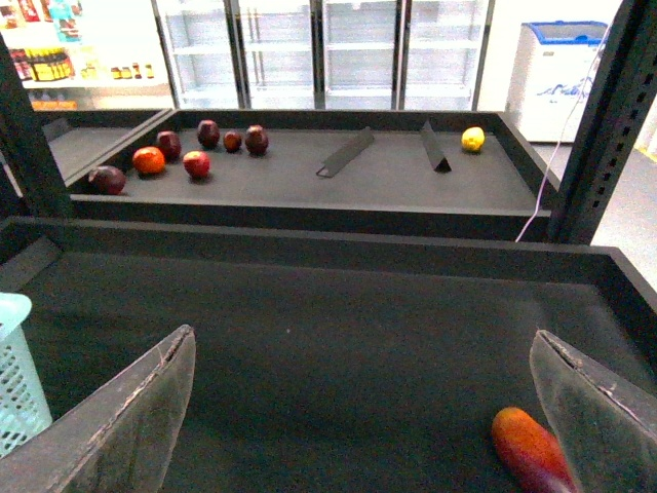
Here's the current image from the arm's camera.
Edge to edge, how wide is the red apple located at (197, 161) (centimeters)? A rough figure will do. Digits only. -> 7
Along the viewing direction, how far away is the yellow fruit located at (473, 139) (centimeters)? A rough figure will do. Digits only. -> 121
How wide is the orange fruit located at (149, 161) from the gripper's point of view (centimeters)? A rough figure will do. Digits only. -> 8
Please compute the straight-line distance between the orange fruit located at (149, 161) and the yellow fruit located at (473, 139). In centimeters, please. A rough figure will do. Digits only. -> 93
